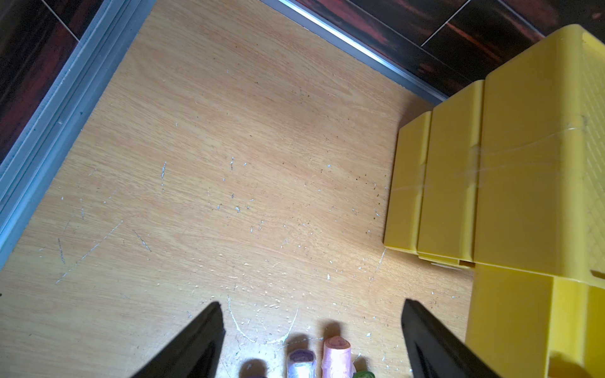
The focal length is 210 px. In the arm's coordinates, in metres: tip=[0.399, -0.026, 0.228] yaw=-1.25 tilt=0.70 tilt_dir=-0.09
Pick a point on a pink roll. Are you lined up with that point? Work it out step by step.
Pink roll: at (337, 365)
Where the gripper would land if lowered straight down: (260, 255)
Error right in the picture ≈ 0.101 m
Error up in the picture ≈ -0.133 m
Picture right, in the arm's axes = (cos(yaw), sin(yaw)) = (cos(-1.25), sin(-1.25)) = (0.315, -0.949)
Picture up, in the arm's axes = (-sin(yaw), cos(yaw)) = (0.949, 0.315)
Move = error right × picture right + error up × picture up = 0.101 × (0.315, -0.949) + (-0.133) × (0.949, 0.315) = (-0.094, -0.138) m
Target = tip + move = (0.399, -0.026) + (-0.094, -0.138) = (0.305, -0.164) m
Distance to move = √((-0.094)² + (-0.138)²) = 0.167 m
Lined up (within 0.02 m)? 0.167 ≥ 0.02, so no
